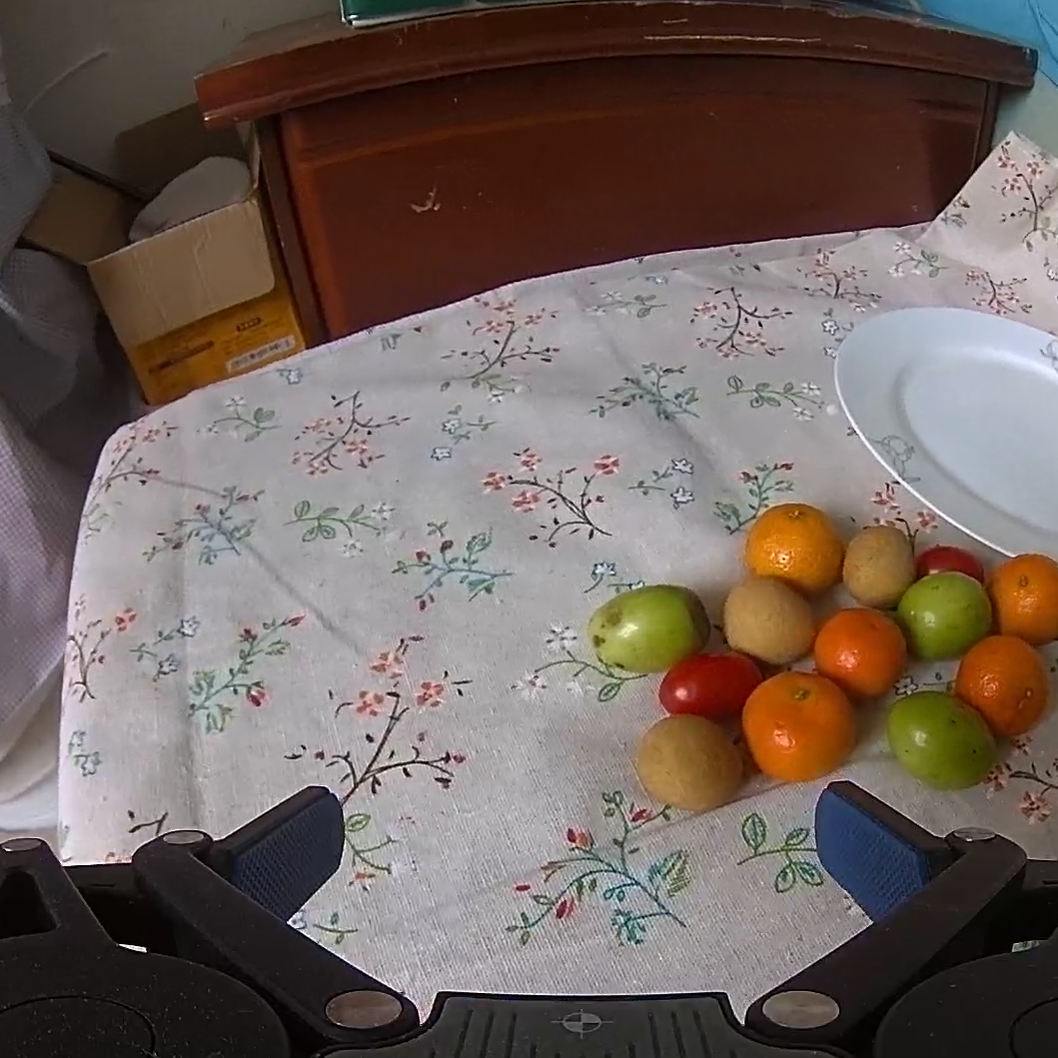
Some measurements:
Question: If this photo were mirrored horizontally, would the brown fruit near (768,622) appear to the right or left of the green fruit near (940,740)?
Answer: Right

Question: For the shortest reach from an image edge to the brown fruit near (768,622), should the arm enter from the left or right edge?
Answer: Right

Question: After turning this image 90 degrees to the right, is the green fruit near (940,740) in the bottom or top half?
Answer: Bottom

